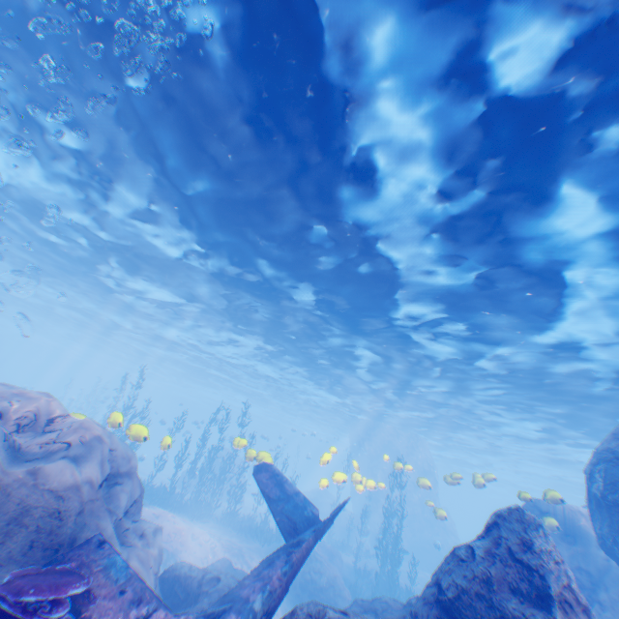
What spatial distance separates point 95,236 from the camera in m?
17.9

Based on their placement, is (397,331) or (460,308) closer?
(460,308)

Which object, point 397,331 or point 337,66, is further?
point 397,331

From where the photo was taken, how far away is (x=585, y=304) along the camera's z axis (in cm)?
1145

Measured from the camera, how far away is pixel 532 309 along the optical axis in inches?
493

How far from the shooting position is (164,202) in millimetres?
13375

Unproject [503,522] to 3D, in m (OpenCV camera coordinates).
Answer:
(4.07, 4.48, 6.50)

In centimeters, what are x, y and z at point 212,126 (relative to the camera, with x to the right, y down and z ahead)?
(-298, -563, 950)

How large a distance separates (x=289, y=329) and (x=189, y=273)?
744 cm

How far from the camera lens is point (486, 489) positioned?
6625cm

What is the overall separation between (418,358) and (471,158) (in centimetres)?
1372

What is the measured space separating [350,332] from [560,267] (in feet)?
35.8

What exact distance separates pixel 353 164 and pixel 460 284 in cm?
667

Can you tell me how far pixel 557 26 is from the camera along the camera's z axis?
5680mm

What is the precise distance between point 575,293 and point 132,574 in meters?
14.7

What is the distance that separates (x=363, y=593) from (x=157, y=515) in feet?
45.8

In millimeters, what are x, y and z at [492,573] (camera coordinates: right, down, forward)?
(3400, 4890, 5742)

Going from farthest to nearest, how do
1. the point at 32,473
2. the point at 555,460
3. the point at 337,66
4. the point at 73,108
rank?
1. the point at 555,460
2. the point at 73,108
3. the point at 337,66
4. the point at 32,473

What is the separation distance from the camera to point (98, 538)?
5.33 meters

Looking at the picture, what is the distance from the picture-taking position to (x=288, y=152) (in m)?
9.52

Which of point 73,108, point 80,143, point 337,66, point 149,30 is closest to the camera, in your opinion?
point 337,66

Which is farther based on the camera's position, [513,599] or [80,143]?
[80,143]

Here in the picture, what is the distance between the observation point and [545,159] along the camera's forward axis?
7641 mm
